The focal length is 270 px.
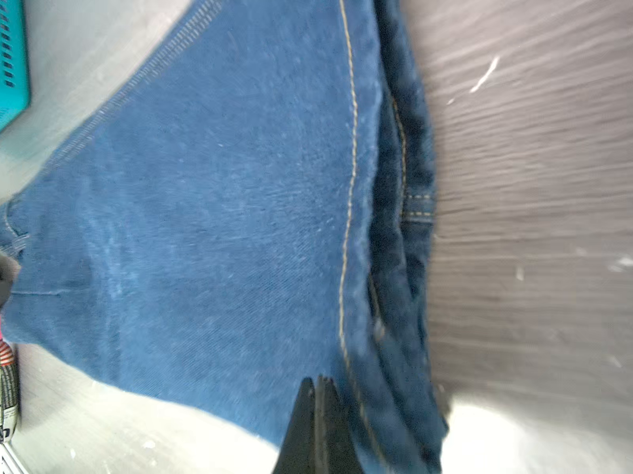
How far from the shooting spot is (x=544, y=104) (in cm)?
8.8

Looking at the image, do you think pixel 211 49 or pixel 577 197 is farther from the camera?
pixel 211 49

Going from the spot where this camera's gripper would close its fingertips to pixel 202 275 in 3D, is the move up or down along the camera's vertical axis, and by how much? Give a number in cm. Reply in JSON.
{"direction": "up", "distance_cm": 3.2}

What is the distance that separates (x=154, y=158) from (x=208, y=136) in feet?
0.166

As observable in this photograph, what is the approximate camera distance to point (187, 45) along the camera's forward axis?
0.497 feet

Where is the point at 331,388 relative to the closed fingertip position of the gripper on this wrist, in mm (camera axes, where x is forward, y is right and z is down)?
(-9, 5, -6)

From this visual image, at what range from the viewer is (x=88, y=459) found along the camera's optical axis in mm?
309

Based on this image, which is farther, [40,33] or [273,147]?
[40,33]

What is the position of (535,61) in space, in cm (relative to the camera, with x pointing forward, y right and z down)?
(8.8, 7.3, -5.5)

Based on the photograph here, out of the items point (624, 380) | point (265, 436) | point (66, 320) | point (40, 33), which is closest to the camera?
point (624, 380)

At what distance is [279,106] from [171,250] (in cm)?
9.9

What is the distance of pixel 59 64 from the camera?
29.9 centimetres

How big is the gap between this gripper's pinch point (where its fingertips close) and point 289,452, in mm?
33

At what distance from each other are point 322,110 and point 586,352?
12.1 centimetres

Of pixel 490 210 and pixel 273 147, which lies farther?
pixel 273 147

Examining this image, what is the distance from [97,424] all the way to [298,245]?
0.345 metres

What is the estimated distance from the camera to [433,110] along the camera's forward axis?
10.4 cm

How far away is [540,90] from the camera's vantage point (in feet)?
0.289

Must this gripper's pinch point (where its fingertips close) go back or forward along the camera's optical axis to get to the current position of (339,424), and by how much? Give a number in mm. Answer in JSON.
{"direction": "back", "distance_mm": 24}

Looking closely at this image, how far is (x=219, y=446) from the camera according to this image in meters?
0.180

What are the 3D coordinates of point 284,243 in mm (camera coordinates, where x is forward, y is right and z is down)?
(117, -14, 3)

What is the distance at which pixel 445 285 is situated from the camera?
10.5cm

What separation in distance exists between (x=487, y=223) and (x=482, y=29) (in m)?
0.065

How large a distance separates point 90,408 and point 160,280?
25.7 cm

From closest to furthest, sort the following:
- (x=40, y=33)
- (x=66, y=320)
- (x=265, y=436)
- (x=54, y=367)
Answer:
(x=265, y=436)
(x=66, y=320)
(x=40, y=33)
(x=54, y=367)

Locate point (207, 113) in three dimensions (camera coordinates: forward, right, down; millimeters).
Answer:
(140, -57, -61)

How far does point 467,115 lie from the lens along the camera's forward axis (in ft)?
0.324
